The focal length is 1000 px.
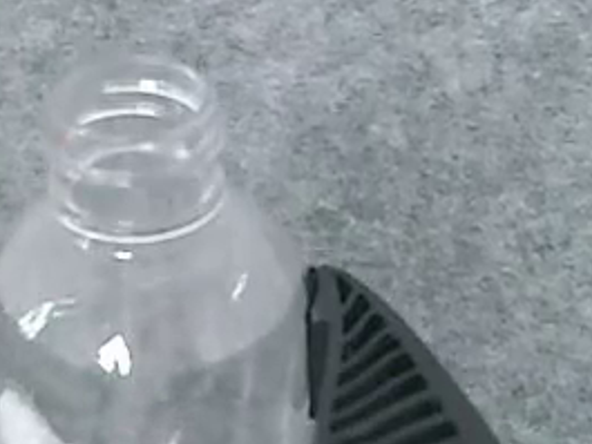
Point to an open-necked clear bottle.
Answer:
(141,331)

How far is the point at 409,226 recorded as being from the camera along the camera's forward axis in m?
0.32

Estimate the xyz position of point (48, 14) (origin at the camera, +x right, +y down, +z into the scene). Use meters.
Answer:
(-0.089, -0.074, 0.350)

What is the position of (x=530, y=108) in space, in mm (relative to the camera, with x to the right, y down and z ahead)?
(76, -38, 341)

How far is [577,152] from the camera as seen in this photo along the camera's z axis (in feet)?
1.09

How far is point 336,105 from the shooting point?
337mm

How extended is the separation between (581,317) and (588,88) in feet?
0.28

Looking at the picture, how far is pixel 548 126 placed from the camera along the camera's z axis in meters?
0.34

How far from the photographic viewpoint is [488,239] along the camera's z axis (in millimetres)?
314

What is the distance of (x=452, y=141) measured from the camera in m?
0.33

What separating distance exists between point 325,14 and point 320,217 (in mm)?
85

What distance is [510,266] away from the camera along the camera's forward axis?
0.31 m

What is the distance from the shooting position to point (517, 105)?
0.34 metres

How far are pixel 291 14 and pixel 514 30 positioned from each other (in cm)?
7.8
